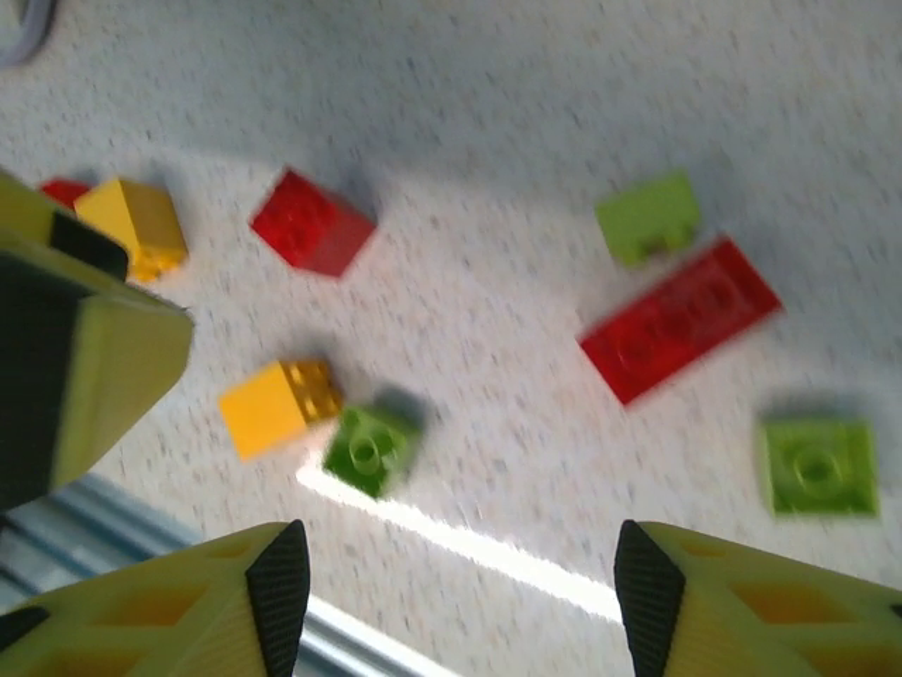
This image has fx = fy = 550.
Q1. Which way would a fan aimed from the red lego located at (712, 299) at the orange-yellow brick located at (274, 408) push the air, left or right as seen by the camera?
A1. left

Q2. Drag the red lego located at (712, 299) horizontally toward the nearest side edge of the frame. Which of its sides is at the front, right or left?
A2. right

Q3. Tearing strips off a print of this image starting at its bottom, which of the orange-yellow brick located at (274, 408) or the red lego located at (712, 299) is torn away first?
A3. the orange-yellow brick

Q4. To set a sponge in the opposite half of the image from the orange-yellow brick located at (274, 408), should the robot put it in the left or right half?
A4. right

